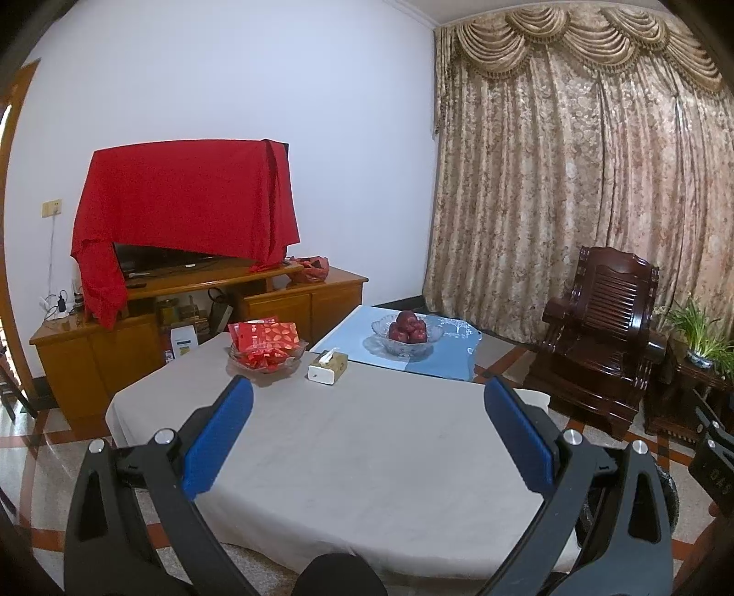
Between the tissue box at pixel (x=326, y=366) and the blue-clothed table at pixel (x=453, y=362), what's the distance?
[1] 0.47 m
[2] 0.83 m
1
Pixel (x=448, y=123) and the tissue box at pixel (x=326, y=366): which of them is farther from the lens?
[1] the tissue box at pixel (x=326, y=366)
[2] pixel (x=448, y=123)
2
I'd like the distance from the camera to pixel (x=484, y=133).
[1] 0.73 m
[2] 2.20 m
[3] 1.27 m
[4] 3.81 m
2
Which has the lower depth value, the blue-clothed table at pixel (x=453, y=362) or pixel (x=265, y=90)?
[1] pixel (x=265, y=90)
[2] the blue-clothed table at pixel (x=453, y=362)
2
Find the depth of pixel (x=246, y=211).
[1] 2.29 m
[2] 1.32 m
2
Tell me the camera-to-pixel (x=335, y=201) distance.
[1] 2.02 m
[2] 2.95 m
1
